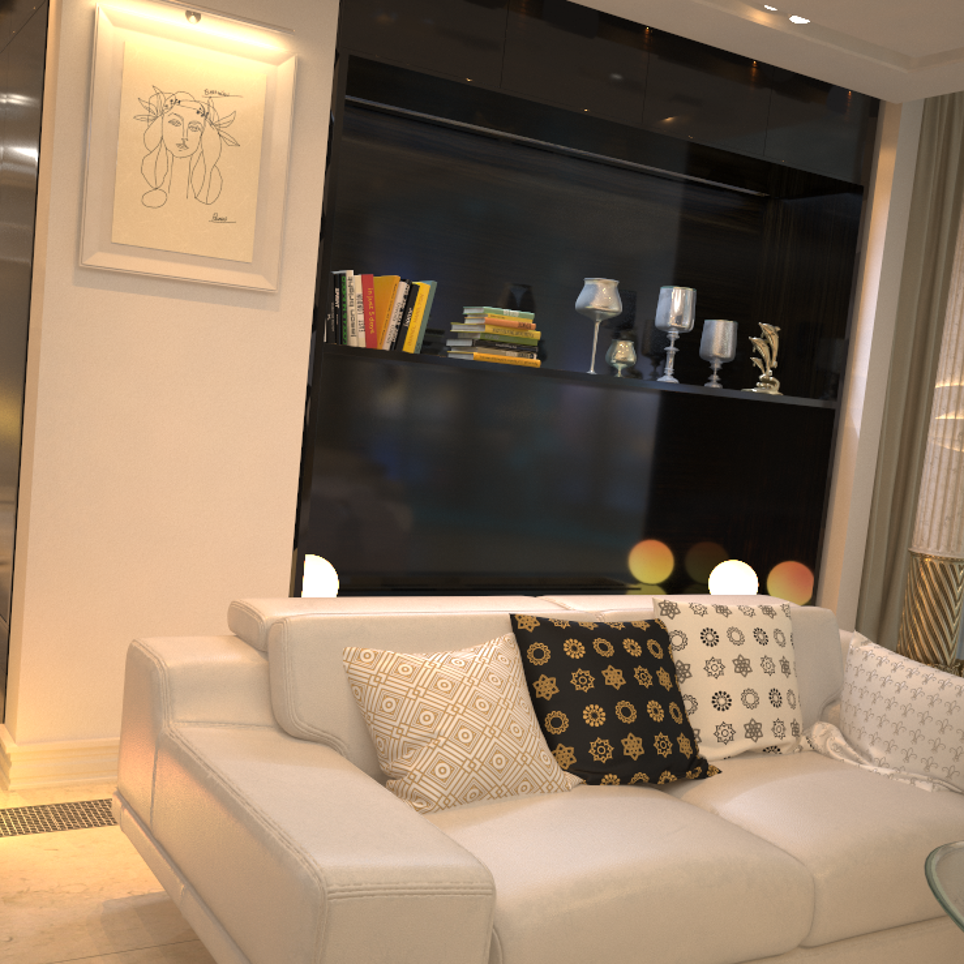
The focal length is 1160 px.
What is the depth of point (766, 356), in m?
4.84
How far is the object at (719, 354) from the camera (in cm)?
508.6
